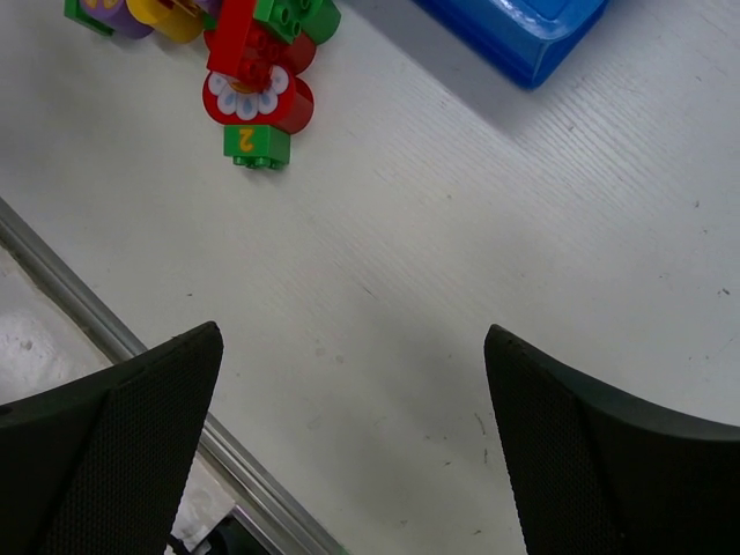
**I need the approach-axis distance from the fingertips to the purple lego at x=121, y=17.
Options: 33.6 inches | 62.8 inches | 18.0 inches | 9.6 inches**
9.6 inches

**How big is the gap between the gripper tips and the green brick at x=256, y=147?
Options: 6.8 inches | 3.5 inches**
6.8 inches

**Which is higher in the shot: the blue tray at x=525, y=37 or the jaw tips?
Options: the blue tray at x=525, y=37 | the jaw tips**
the blue tray at x=525, y=37

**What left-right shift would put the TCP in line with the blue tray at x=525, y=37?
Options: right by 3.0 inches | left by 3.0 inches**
right by 3.0 inches

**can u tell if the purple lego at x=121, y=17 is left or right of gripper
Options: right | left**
left

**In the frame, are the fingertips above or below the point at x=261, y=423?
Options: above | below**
above

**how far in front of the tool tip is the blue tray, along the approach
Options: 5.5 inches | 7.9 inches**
5.5 inches

